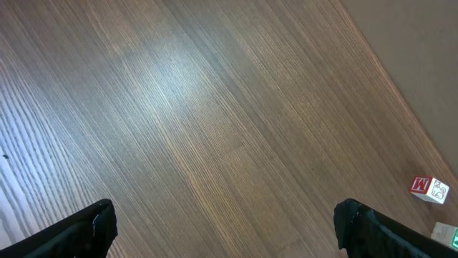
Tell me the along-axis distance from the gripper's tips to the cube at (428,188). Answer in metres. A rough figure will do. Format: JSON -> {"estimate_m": 0.20}
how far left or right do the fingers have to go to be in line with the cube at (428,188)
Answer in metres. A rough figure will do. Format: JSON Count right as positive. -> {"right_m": 0.30}
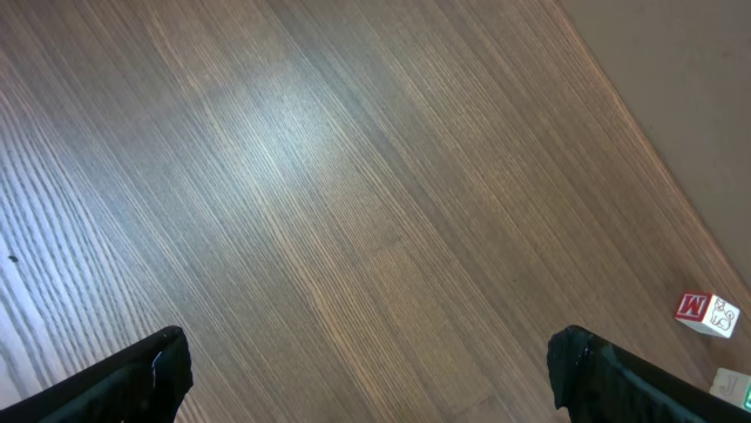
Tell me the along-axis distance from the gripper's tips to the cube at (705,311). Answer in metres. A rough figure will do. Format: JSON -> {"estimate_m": 0.20}
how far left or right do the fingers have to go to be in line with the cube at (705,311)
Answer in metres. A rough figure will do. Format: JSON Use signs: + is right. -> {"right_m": 0.31}
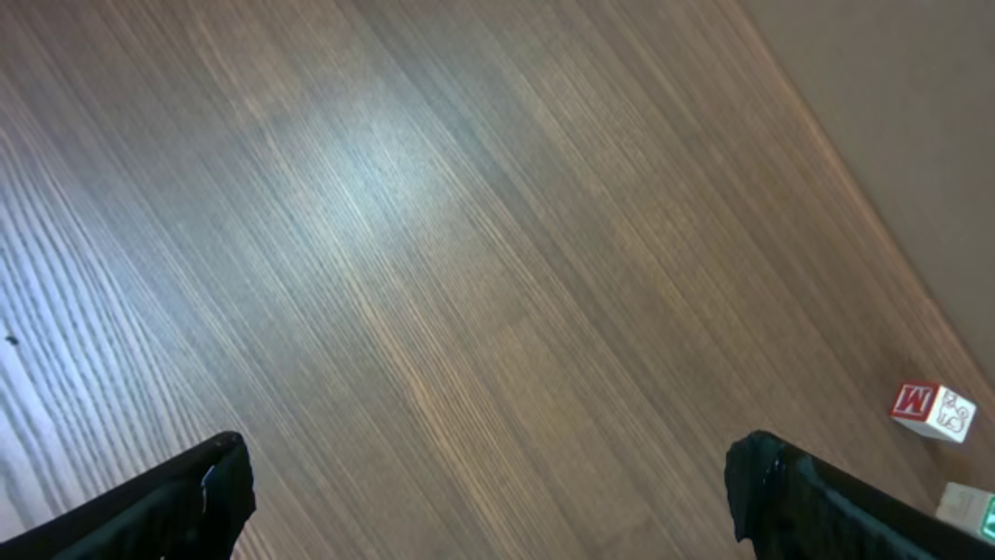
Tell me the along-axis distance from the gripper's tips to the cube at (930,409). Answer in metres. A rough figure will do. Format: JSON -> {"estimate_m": 0.21}
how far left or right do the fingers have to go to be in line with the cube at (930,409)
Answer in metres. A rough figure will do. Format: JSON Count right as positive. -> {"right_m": 0.30}
